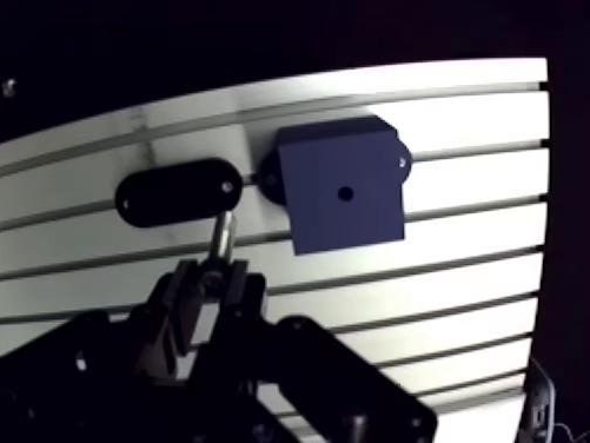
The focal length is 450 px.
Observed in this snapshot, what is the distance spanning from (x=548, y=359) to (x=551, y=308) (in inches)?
10.85

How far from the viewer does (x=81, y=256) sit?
36.8cm

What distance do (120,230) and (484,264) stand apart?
320 millimetres

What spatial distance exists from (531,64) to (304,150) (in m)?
0.212

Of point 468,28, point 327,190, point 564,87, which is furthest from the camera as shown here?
point 564,87

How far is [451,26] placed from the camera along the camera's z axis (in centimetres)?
116.8

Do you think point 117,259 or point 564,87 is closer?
point 117,259

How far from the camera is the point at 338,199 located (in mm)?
283

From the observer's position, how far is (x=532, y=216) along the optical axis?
0.364 metres

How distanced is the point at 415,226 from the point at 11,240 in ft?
1.198

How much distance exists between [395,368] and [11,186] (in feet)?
1.311

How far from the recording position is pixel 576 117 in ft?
4.219

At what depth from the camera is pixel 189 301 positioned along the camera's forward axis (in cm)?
15.7

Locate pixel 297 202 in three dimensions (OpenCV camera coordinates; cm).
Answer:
(0.1, -1.2, 28.2)

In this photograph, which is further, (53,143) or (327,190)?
(53,143)

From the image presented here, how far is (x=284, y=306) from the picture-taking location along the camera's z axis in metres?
0.391

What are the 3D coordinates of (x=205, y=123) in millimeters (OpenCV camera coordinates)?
(-69, -76, 338)

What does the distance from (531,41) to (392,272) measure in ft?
3.958

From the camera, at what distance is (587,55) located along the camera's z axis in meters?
1.208

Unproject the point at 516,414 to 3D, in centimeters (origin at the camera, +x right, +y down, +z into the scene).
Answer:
(25.6, 22.1, 44.1)

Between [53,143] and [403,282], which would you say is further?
[403,282]

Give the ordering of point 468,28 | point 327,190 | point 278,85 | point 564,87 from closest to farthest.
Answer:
point 327,190
point 278,85
point 468,28
point 564,87

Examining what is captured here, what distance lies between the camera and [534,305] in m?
0.399
